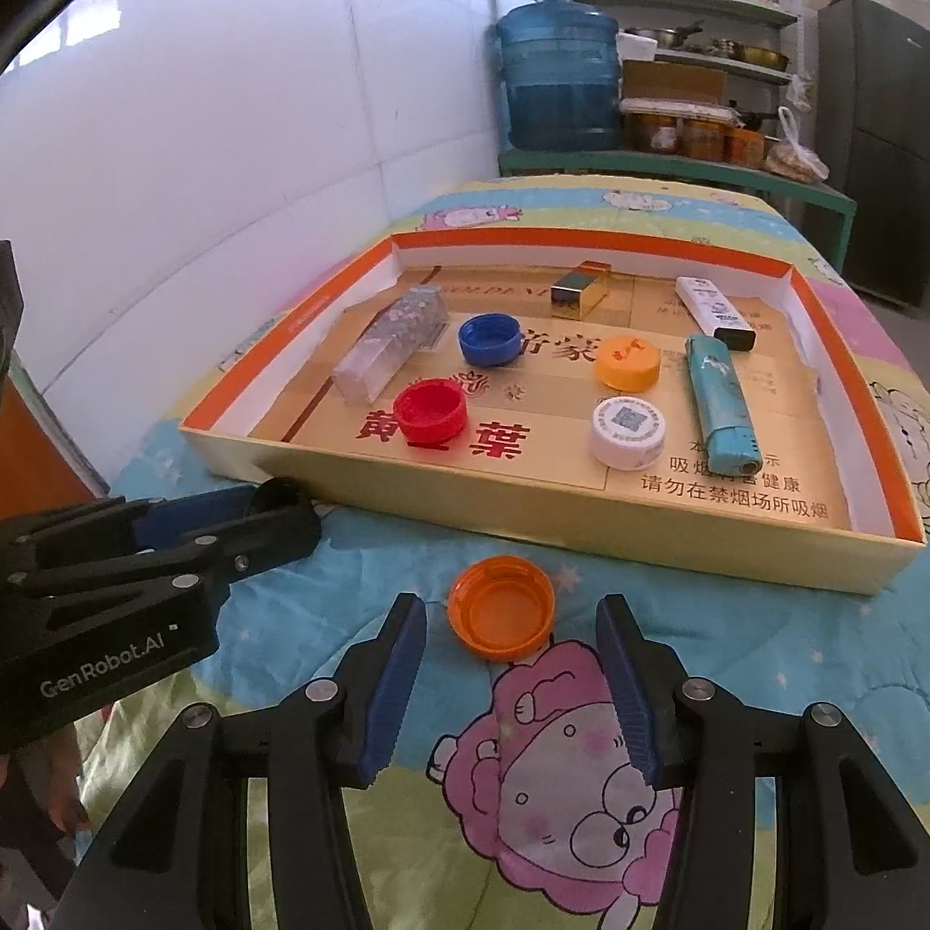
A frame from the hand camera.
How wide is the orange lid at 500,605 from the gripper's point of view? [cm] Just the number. 3.1
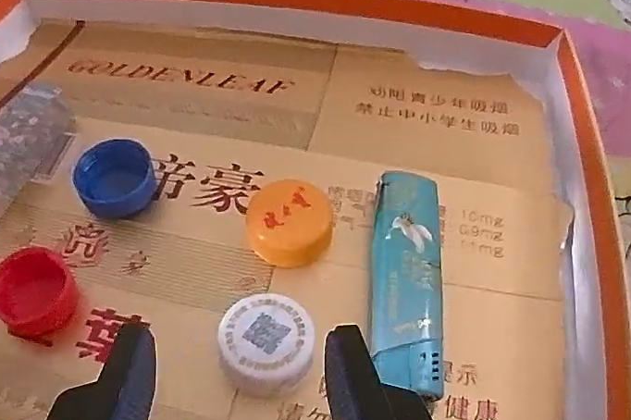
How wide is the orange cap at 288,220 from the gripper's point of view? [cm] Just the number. 2.9
